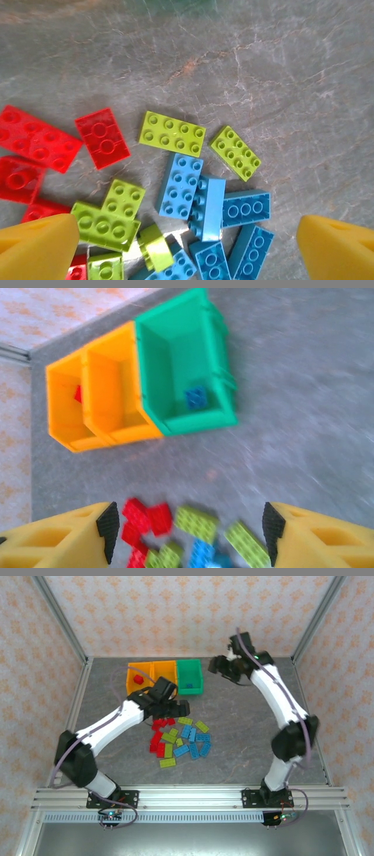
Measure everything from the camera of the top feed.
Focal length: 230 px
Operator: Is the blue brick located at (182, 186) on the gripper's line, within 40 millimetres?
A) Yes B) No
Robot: B
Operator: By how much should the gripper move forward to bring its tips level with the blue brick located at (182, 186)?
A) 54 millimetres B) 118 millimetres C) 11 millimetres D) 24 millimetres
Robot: B
